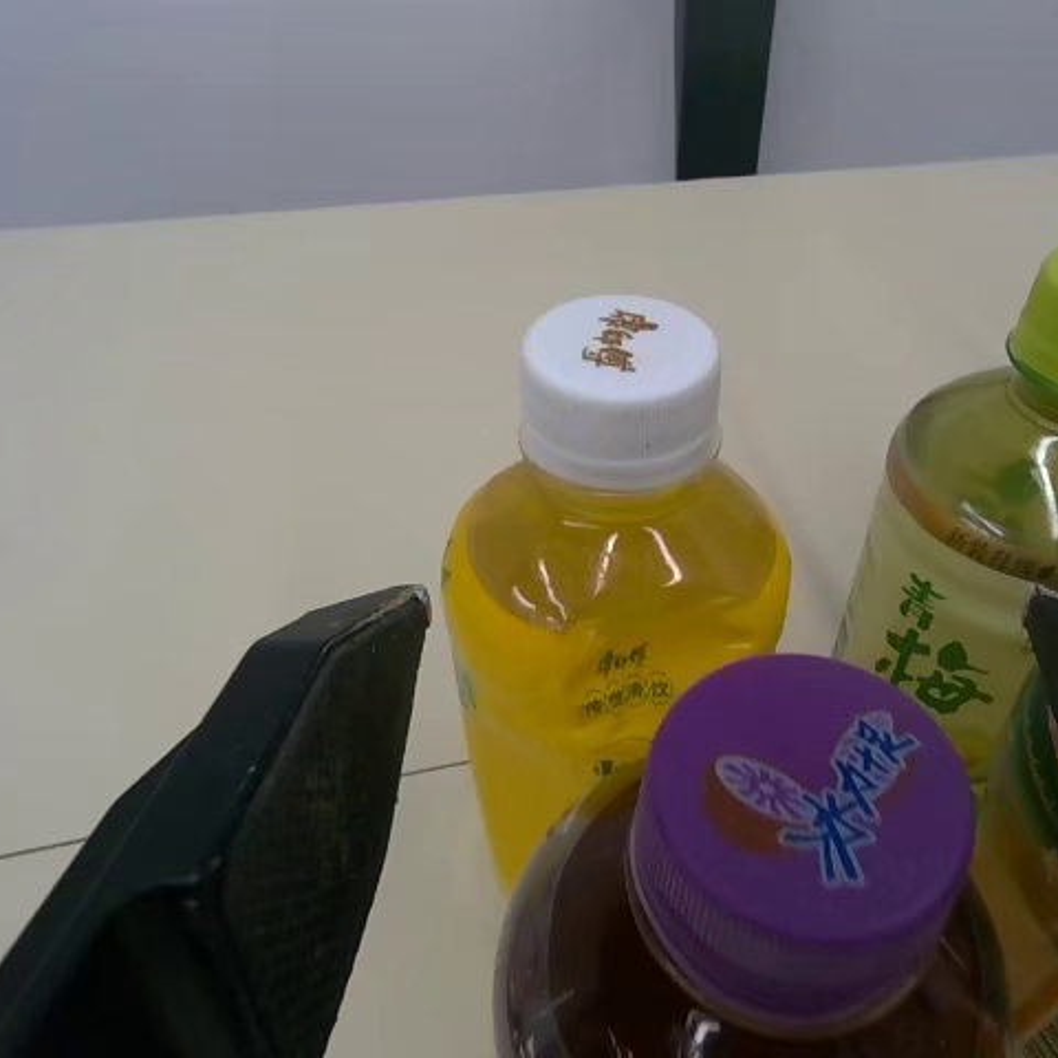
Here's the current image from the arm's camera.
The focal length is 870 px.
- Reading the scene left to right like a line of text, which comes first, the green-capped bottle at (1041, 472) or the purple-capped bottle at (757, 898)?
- the purple-capped bottle
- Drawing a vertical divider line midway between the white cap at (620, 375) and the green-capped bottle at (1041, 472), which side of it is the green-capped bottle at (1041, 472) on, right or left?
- right
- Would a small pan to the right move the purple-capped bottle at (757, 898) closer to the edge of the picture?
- no
